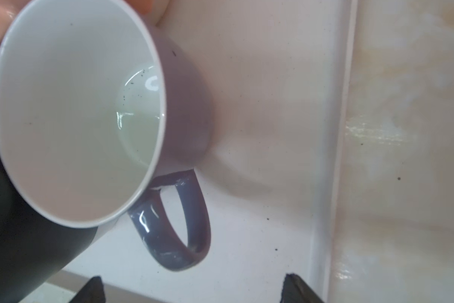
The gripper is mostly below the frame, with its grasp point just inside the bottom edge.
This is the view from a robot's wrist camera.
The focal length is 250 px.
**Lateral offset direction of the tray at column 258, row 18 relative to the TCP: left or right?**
right

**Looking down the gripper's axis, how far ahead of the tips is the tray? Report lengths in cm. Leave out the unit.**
10.9

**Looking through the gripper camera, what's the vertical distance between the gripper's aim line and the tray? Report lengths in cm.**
8.6 up

